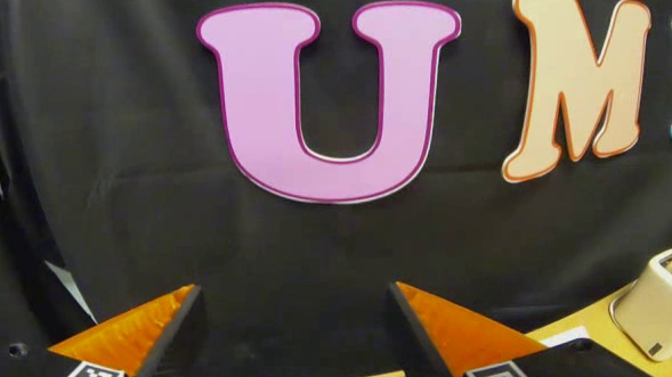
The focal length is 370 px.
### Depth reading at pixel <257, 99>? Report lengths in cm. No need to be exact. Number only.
41

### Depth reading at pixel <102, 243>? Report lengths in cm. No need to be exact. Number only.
39

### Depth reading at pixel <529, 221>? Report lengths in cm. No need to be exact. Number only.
53

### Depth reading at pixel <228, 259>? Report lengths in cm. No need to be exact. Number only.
48

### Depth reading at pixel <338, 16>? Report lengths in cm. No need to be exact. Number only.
36

